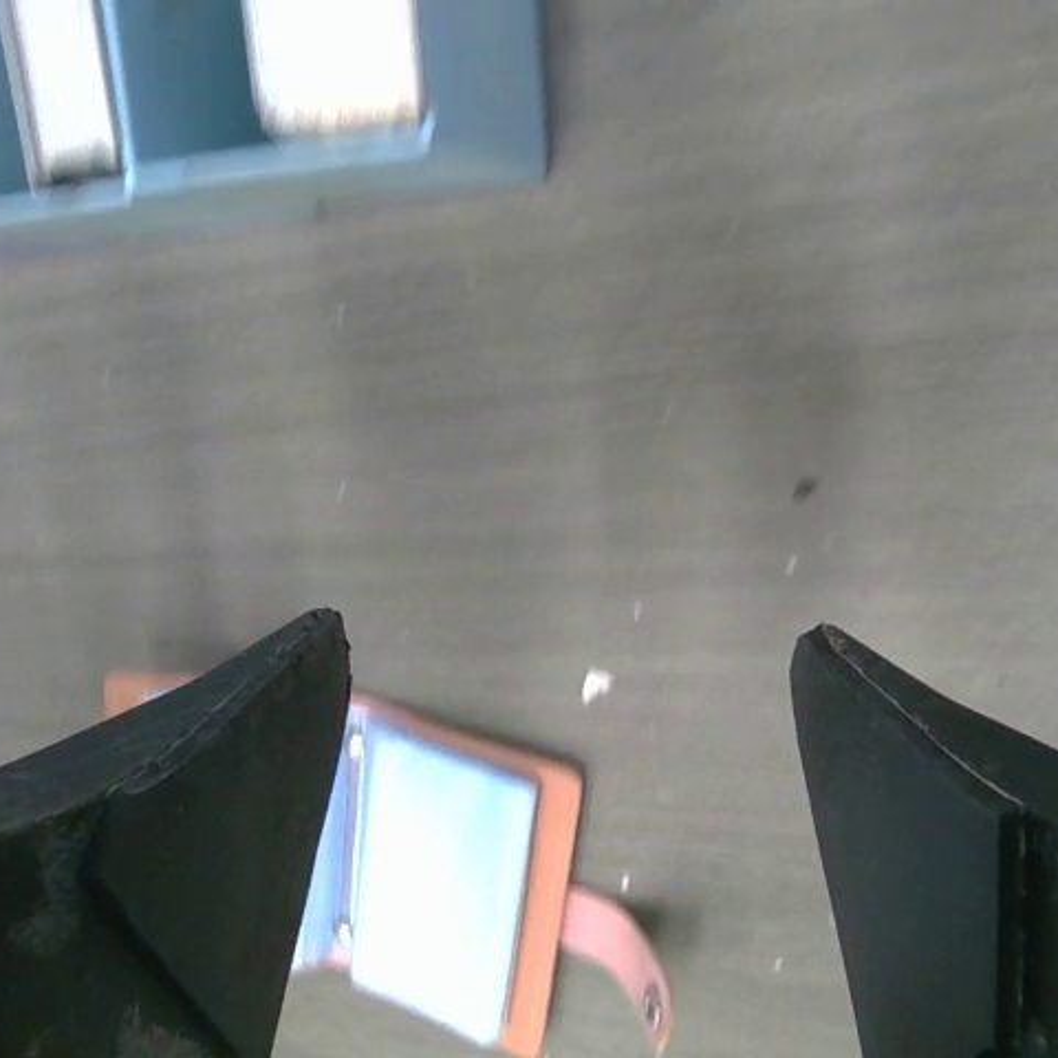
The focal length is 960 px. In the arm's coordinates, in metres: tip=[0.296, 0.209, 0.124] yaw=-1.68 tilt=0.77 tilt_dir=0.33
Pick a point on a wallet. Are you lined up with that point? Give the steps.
Wallet: pixel (448, 913)
Where the gripper would land, going straight down: (738, 520)
Offset right in the picture: about -0.086 m
Offset up in the picture: about -0.132 m
Picture right, in the arm's axes = (cos(yaw), sin(yaw)) = (cos(-1.68), sin(-1.68)) = (-0.109, -0.994)
Picture up, in the arm's axes = (-sin(yaw), cos(yaw)) = (0.994, -0.109)
Move = offset right * picture right + offset up * picture up = -0.086 * (-0.109, -0.994) + (-0.132) * (0.994, -0.109) = (-0.122, 0.100) m
New position = tip + move = (0.296, 0.209) + (-0.122, 0.100) = (0.174, 0.309) m
Length of the move = sqrt((-0.122)^2 + 0.100^2) = 0.158 m
Lined up (within 0.02 m)? 0.158 >= 0.02, so no
